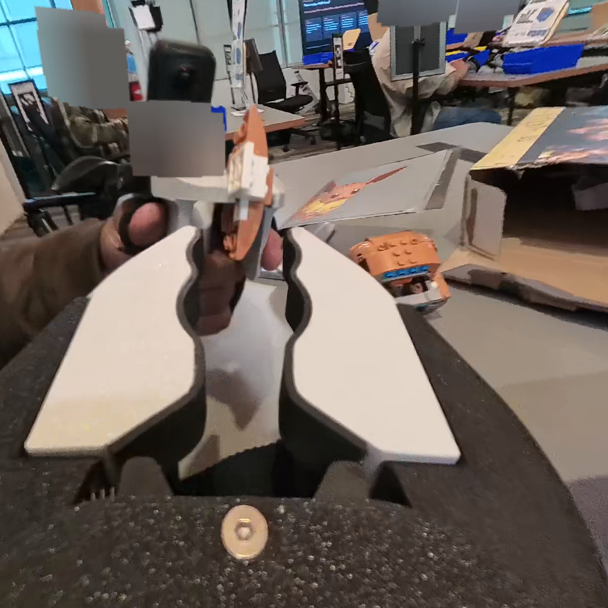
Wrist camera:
The distance between the camera and point (11, 176) comes out to 3415 mm.
From the viewpoint of this photo, point (400, 473) is 68 mm away.
Point (421, 443) is at a depth of 72 mm.
The camera sees point (369, 255) at a depth of 287 mm.
Of point (553, 482) and point (497, 169), the one with the larger depth is point (497, 169).
The scene depth at point (440, 86) is 2099 mm.
